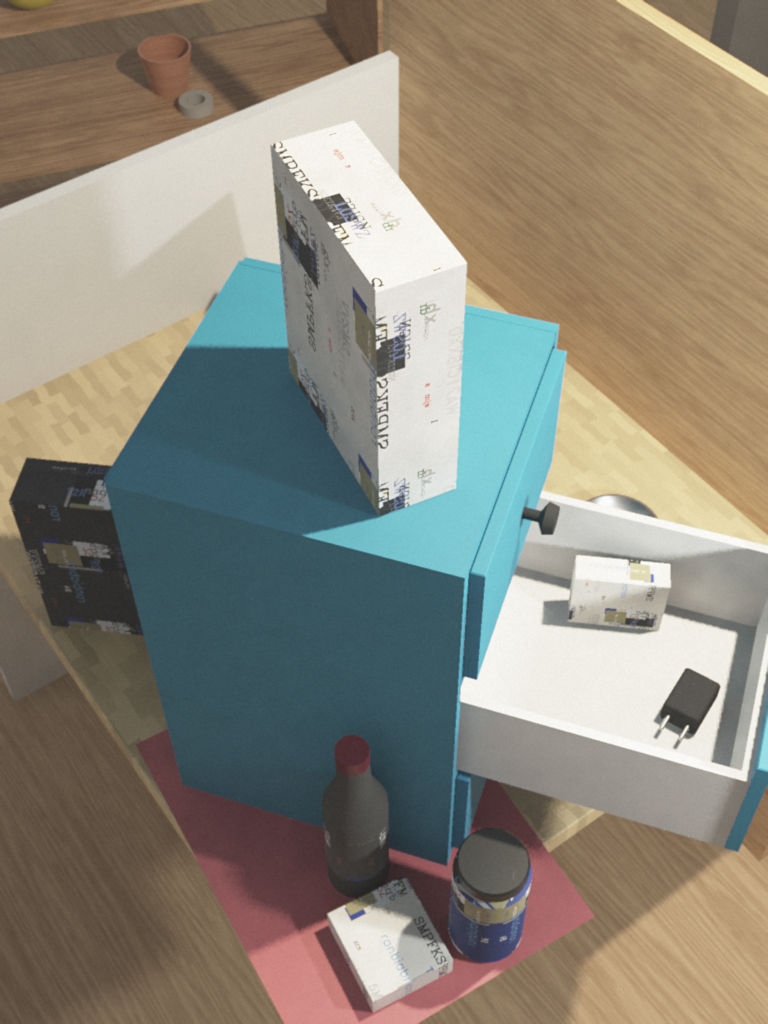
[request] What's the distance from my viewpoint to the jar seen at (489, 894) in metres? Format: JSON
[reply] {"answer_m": 1.14}
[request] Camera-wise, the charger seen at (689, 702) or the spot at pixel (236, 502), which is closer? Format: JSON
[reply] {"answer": "spot at pixel (236, 502)"}
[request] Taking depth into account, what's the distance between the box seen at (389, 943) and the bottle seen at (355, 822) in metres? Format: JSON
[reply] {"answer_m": 0.14}
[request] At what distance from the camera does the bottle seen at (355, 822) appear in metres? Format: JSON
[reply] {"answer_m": 1.18}
